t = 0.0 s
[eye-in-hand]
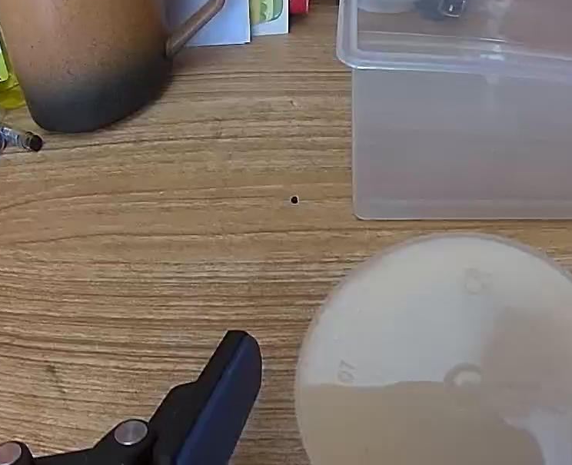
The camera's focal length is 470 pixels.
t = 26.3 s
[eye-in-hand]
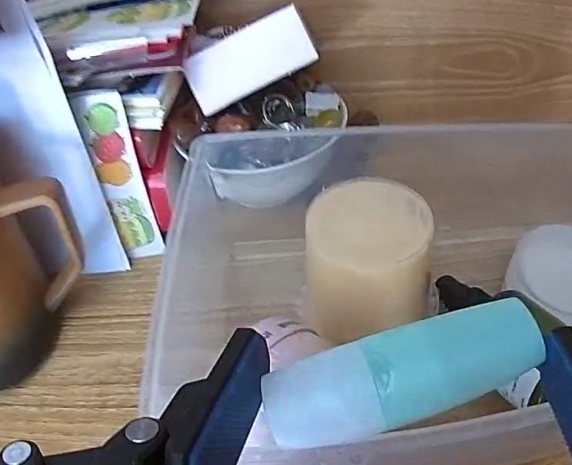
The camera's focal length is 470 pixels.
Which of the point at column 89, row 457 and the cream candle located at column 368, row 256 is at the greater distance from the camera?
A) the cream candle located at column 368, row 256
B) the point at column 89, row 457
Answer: A)
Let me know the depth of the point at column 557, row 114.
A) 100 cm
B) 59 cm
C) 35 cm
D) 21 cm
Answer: C)
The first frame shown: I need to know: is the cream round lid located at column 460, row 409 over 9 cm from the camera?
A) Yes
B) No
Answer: B)
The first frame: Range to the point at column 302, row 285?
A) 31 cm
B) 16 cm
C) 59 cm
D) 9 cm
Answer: B)
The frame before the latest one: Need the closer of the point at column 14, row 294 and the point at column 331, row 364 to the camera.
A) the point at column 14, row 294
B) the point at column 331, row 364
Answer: B)
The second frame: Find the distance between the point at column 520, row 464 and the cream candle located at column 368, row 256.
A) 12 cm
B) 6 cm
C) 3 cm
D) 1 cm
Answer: A)
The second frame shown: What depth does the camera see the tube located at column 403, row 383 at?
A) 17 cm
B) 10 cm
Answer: B)
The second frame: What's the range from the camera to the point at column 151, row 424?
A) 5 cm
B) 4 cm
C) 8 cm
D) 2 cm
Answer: C)
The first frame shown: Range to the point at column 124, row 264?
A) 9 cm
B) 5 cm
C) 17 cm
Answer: C)
